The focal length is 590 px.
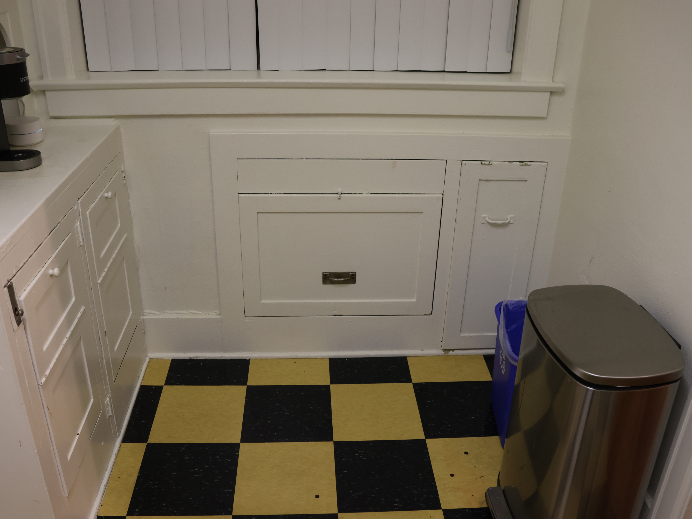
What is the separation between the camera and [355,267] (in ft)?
7.63

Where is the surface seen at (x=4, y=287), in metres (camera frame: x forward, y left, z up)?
(1.18, 0.69, -0.06)

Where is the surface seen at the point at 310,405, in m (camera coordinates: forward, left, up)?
(2.17, 0.13, -0.54)

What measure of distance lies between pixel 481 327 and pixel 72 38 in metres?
1.89

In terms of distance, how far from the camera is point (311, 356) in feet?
8.08

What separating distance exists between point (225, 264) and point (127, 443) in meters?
0.73

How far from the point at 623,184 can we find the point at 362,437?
117 centimetres

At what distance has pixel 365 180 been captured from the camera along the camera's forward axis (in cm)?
217

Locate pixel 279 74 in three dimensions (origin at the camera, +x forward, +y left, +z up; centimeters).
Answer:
(211, 24, 66)

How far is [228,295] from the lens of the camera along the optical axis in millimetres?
2340

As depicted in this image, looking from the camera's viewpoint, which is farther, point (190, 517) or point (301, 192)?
point (301, 192)

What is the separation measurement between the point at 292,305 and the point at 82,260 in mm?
914

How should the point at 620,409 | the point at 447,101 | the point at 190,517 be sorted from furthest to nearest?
the point at 447,101, the point at 190,517, the point at 620,409

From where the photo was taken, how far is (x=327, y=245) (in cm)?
227

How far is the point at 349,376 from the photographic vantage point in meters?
2.34

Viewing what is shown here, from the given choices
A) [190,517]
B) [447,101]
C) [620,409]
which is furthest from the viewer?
[447,101]

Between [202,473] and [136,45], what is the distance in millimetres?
1494

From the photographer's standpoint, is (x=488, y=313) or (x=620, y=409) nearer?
(x=620, y=409)

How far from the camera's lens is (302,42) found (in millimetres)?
2134

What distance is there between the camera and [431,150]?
7.01ft

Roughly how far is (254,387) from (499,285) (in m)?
1.05

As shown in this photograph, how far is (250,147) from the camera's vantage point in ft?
6.89

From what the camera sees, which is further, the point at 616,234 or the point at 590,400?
the point at 616,234
